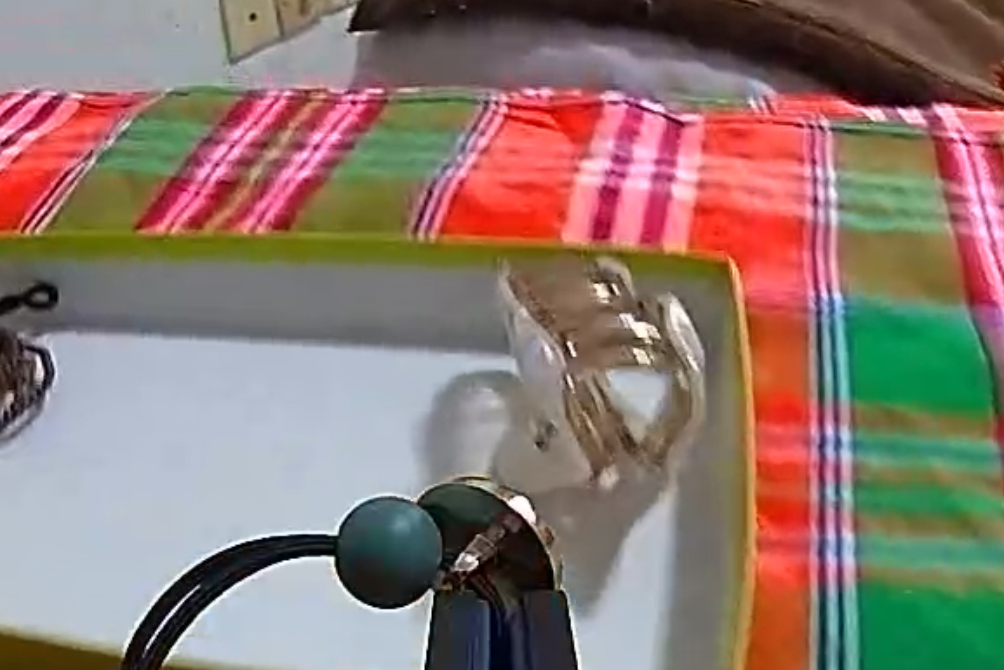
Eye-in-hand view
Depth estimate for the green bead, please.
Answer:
approximately 4.9 in
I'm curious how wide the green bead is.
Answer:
approximately 0.5 in
